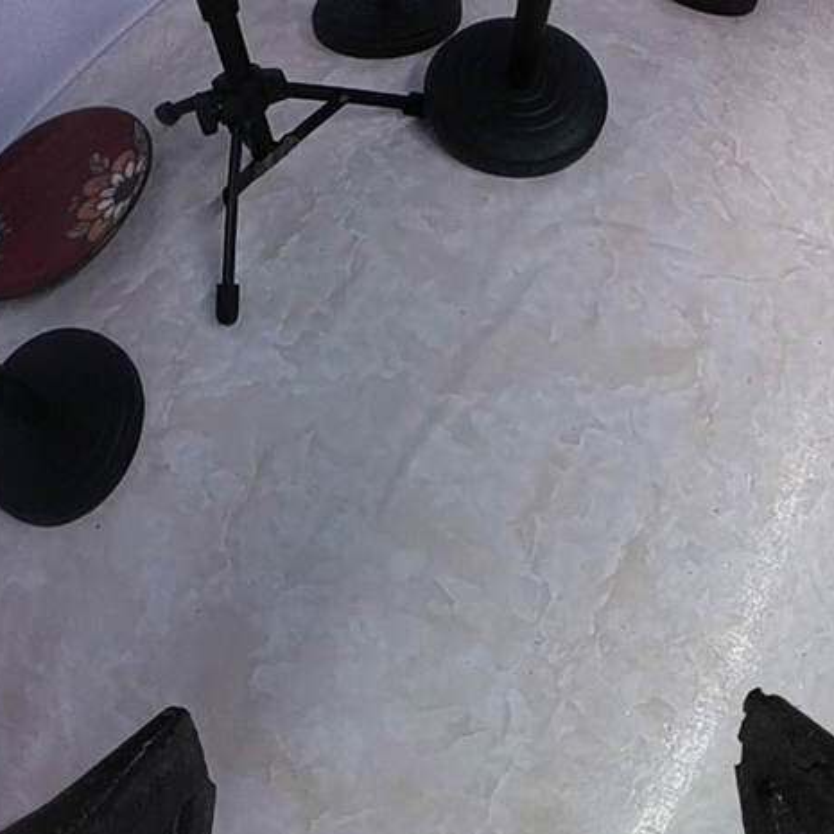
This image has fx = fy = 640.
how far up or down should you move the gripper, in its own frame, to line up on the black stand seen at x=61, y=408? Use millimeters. For the arm to point straight at the black stand seen at x=61, y=408, its up/down shift in the tool frame is 26 millimeters down.
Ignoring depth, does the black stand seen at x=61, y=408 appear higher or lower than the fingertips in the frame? In the frame, the black stand seen at x=61, y=408 appears higher than the fingertips.
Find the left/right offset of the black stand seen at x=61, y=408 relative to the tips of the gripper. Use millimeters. For the black stand seen at x=61, y=408: 209 millimeters to the left.
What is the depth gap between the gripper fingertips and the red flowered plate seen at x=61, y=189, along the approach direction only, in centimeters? Close to 31.8 centimeters.
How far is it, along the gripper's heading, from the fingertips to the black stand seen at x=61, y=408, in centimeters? The black stand seen at x=61, y=408: 19.8 centimeters.
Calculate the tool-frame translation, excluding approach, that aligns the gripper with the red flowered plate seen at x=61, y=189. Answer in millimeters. Aligning the claw with the red flowered plate seen at x=61, y=189 in the end effector's frame takes 269 millimeters to the left and 82 millimeters up.
